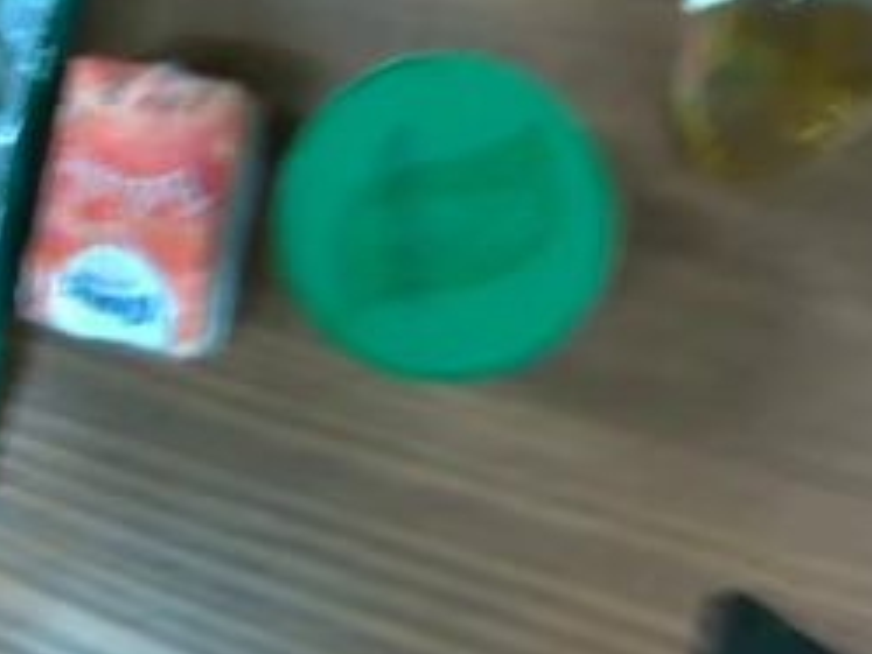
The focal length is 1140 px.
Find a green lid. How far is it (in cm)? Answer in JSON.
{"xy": [443, 194], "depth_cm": 22.3}
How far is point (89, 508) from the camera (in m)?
0.335
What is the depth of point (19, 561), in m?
0.342
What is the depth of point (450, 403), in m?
0.305
